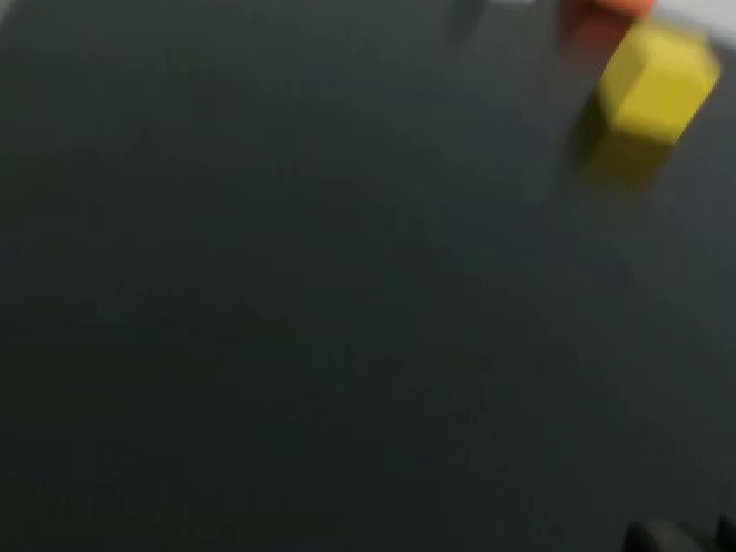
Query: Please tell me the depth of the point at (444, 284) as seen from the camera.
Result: 406 millimetres
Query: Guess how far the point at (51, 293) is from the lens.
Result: 332 millimetres
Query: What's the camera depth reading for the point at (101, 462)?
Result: 288 millimetres
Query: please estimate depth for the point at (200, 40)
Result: 490 millimetres
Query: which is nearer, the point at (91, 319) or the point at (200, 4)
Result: the point at (91, 319)
